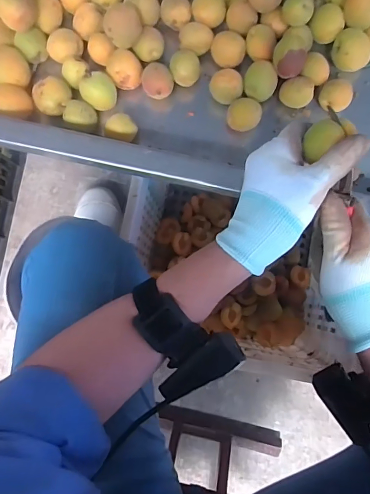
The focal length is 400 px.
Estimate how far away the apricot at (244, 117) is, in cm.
44.7
